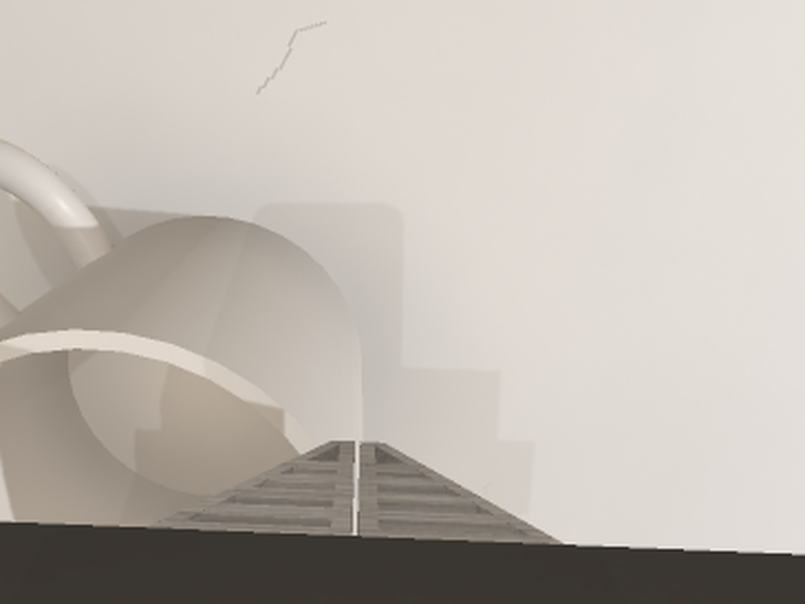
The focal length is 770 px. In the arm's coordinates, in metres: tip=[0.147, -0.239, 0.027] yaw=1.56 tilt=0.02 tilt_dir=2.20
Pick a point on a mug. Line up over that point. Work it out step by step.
Mug: pixel (104, 404)
Where the gripper would land: (357, 286)
Offset right in the image ≈ -0.070 m
Offset up in the image ≈ -0.036 m
Image right, in the arm's axes = (cos(yaw), sin(yaw)) = (cos(1.56), sin(1.56)) = (0.011, 1.000)
Image up, in the arm's axes = (-sin(yaw), cos(yaw)) = (-1.000, 0.011)
Move = offset right × image right + offset up × image up = -0.070 × (0.011, 1.000) + (-0.036) × (-1.000, 0.011) = (0.035, -0.070) m
Target = tip + move = (0.147, -0.239) + (0.035, -0.070) = (0.182, -0.309) m
Length of the move = √(0.035² + (-0.070)²) = 0.078 m
Lined up to begin with (within 0.02 m)? 0.078 ≥ 0.02, so no
